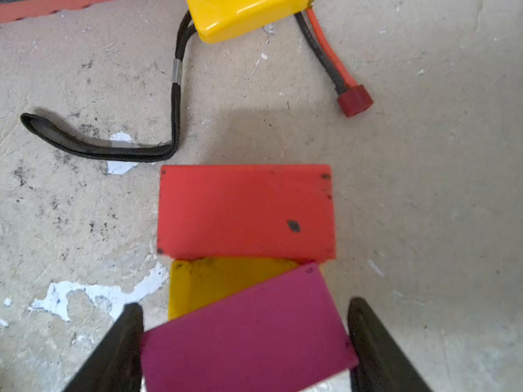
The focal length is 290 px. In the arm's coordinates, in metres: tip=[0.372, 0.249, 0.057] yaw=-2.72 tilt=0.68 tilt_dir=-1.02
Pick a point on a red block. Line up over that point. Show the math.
Red block: pixel (246, 211)
Spot straight below the gripper: (235, 321)
Error right in the image ~ 0.004 m
Error up in the image ~ 0.032 m
Image right, in the arm's axes = (cos(yaw), sin(yaw)) = (cos(-2.72), sin(-2.72)) = (-0.912, -0.409)
Image up, in the arm's axes = (-sin(yaw), cos(yaw)) = (0.409, -0.912)
Move = error right * image right + error up * image up = 0.004 * (-0.912, -0.409) + 0.032 * (0.409, -0.912) = (0.009, -0.031) m
Target = tip + move = (0.372, 0.249) + (0.009, -0.031) = (0.381, 0.218) m
Length of the move = sqrt(0.009**2 + (-0.031)**2) = 0.032 m
Lined up to begin with (within 0.02 m)? 0.032 >= 0.02, so no
